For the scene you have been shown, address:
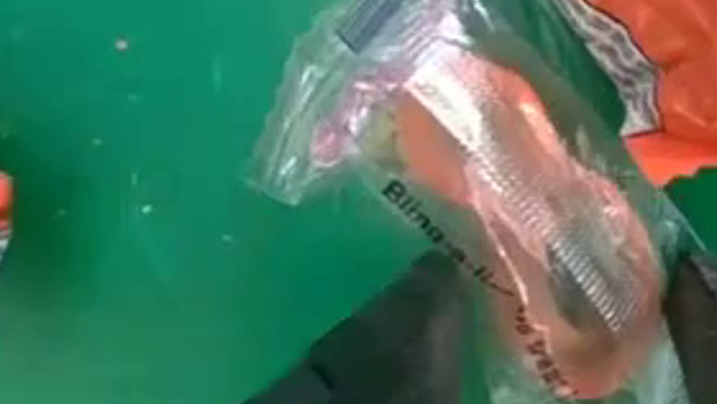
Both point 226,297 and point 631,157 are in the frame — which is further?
point 226,297

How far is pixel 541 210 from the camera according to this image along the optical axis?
9.6 cm

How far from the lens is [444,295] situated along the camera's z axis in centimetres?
9.1

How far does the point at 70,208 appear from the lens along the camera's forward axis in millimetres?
129

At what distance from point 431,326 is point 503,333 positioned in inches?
0.86

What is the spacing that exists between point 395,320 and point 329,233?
0.035 m

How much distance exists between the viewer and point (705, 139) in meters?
0.086

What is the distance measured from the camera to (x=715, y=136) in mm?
85

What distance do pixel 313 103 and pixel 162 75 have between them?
2.4cm

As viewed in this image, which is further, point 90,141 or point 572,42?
point 90,141

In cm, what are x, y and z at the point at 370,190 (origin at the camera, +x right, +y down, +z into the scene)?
(0.2, -0.2, 11.5)

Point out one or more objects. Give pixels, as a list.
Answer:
- clear-wrapped orange candy (513, 216)

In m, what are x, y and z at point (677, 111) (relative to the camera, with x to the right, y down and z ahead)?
(0.035, -0.010, 0.086)

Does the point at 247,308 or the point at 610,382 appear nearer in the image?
the point at 610,382

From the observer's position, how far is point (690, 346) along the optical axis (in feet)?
0.310

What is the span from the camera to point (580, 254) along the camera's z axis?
0.097m

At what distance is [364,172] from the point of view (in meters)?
0.107
